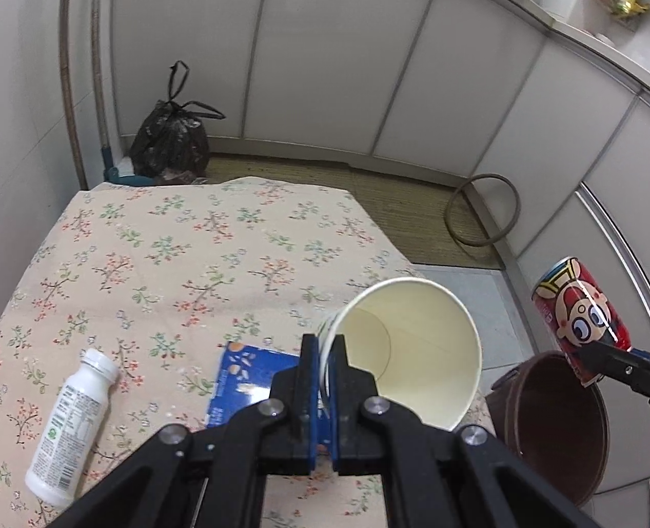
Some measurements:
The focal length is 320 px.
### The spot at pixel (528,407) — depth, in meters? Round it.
~0.46 meters.

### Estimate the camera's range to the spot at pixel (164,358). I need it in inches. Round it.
~11 inches.

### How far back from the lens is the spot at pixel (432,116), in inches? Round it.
~33 inches.

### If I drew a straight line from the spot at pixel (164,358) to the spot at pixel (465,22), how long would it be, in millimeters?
~968 millimeters.

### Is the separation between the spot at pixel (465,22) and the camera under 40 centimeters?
No.

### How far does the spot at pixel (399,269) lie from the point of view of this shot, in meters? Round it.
~0.44 meters.

